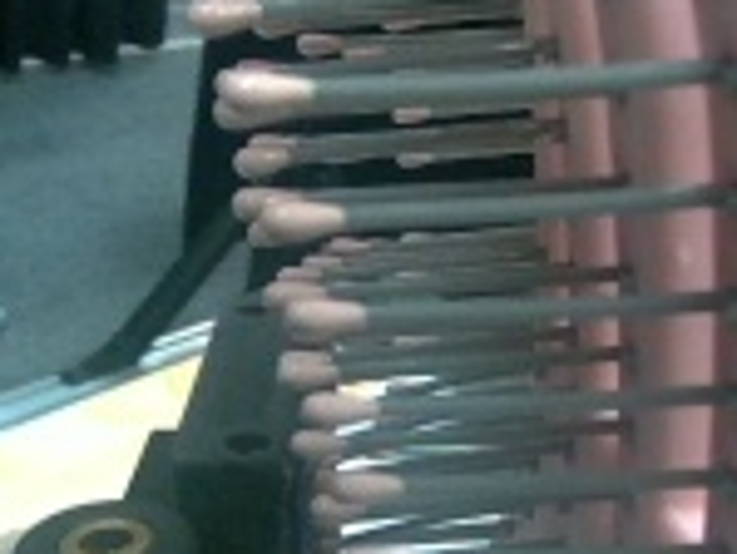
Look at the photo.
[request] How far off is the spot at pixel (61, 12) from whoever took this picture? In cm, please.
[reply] 236.4 cm
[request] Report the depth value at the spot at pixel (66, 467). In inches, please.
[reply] 20.8 in
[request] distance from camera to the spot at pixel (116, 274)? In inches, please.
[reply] 70.6 in
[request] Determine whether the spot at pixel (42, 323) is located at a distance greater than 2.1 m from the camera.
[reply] no
